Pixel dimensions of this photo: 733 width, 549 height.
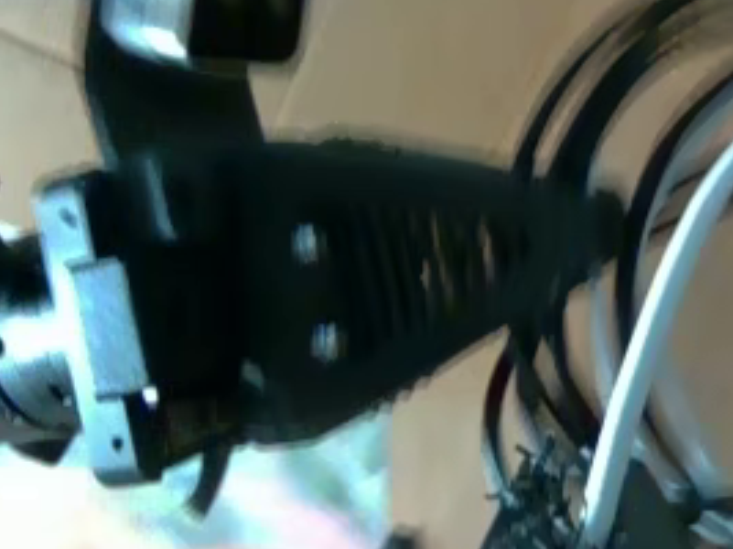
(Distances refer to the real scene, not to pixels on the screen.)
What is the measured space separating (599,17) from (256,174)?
0.655 m

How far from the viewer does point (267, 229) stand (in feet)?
0.643

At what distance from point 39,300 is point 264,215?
68mm

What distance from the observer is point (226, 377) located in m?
0.199

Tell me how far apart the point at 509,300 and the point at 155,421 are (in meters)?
0.076

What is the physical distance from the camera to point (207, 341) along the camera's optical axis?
19.7 centimetres

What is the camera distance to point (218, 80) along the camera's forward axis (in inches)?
8.73

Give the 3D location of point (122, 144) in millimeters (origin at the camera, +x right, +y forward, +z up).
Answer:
(-53, 213, 30)

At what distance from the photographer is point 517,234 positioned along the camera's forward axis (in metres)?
0.185

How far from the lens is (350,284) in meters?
0.194

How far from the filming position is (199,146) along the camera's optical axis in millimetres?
198

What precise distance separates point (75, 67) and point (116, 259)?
0.819 metres

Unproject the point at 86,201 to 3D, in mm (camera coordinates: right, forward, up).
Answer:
(-54, 192, 15)

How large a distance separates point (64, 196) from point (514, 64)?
0.780 metres

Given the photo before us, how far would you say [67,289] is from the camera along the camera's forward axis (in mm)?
193

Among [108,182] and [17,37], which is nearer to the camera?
[108,182]

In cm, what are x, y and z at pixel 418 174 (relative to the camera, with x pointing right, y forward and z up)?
(1.2, 19.1, 2.1)

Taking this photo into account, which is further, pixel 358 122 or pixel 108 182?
pixel 358 122

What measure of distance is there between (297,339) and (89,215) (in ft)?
0.156

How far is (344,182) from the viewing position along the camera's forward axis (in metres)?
0.193

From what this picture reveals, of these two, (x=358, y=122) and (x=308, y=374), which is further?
(x=358, y=122)
